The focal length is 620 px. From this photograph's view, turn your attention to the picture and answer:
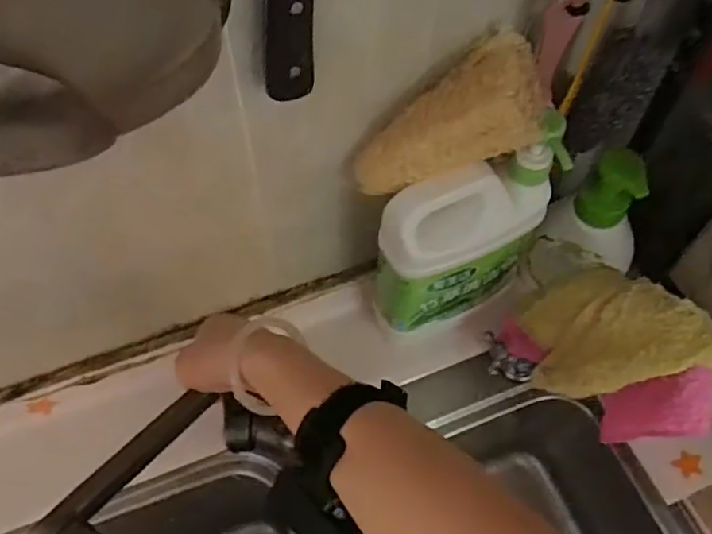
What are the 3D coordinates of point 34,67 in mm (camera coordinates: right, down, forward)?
(-130, -80, 255)

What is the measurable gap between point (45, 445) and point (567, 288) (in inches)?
20.68

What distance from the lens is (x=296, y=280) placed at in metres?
0.612

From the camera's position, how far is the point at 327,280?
0.627 metres

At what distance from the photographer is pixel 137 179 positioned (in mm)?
426

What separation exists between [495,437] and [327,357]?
260 millimetres

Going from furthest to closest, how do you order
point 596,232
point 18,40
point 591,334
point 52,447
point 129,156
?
point 52,447 → point 596,232 → point 591,334 → point 129,156 → point 18,40

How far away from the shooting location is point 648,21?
0.473 metres

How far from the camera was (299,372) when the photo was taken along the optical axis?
393 mm

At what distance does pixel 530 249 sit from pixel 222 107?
353 mm

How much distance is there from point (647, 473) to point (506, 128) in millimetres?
370

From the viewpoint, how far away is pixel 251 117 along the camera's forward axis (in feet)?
1.397

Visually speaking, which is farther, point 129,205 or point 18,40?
point 129,205

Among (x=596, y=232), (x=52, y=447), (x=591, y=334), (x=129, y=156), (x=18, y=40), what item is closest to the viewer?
(x=18, y=40)

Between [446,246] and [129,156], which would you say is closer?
[129,156]

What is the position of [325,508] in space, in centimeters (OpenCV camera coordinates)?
(-1.7, 13.7, 35.3)

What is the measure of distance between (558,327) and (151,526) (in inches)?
22.51

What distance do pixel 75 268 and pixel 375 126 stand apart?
0.829ft

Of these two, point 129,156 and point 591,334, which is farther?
point 591,334

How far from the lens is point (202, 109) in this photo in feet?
1.329

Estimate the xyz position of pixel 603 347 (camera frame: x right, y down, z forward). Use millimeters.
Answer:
(186, 60, 465)

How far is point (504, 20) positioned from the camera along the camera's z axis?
1.430 feet

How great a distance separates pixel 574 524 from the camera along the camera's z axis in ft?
2.303
